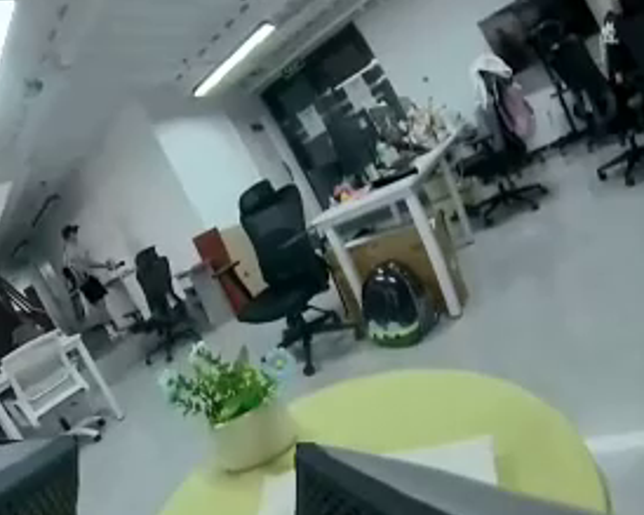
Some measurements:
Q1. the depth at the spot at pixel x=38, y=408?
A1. About 1.7 m

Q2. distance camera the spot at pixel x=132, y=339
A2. About 3.8 m

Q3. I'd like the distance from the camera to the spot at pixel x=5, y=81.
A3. About 1.9 m

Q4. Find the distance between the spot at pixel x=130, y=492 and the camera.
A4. About 1.4 m

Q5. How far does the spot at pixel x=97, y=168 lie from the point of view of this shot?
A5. About 4.0 m

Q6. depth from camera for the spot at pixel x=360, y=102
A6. About 5.0 m

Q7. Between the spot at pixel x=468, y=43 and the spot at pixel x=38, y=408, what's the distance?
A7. About 5.7 m

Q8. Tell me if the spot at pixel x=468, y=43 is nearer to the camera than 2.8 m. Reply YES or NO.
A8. NO

